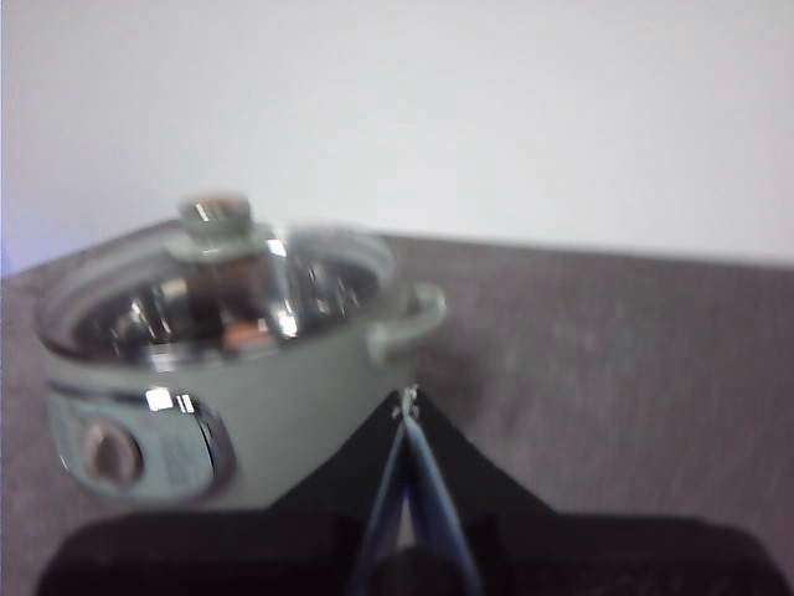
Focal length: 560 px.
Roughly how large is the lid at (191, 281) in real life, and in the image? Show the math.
Physical span ≈ 24.1 cm
Opposite edges: (40, 311), (384, 245)
Apparent span = sqrt((384 - 40)^2 + (311 - 245)^2) = 350 px
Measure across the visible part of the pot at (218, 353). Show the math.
Physical span ≈ 26.0 cm
Opposite edges: (74, 477), (350, 230)
Apparent span = sqrt((350 - 74)^2 + (477 - 230)^2) = 370 px
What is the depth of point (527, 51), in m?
0.733
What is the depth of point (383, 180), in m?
0.902
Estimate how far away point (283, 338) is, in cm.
30.5
